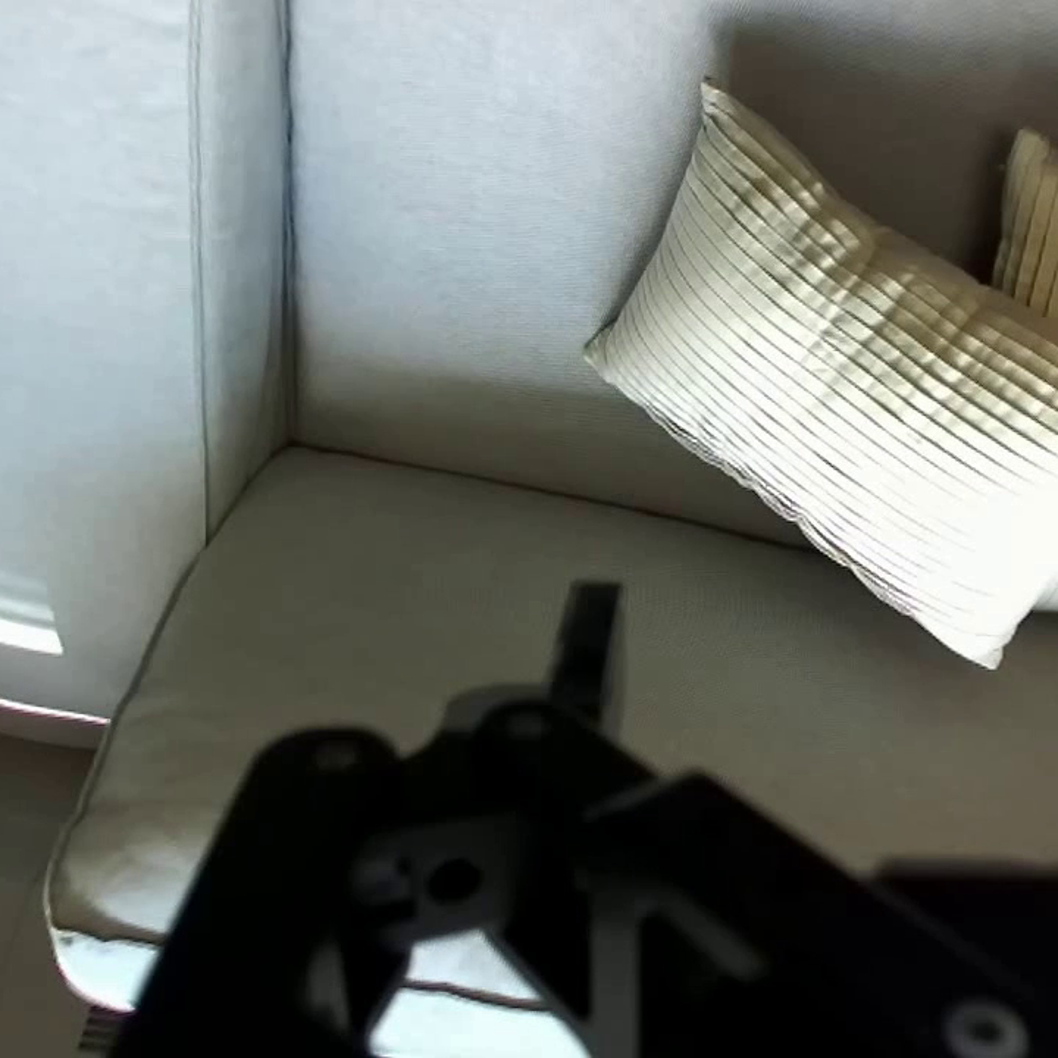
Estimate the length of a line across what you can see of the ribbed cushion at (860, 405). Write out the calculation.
Real span ≈ 22.0 cm
Edge pixels: (785, 515), (955, 268)
Span in pixels = √((955 − 785)² + (515 − 268)²) = 300 px
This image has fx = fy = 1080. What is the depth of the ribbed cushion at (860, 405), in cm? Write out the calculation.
Distance from the camera = focal length × real span ÷ span in pixels = 1080 × 22.0 ÷ 300 = 79.2 cm
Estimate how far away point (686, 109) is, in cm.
81.4
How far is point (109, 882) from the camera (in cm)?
71.5
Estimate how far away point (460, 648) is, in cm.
87.4
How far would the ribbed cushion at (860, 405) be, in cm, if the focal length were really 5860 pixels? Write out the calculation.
Distance from the camera = focal length × real span ÷ span in pixels = 5860 × 22.0 ÷ 300 = 429.7 cm
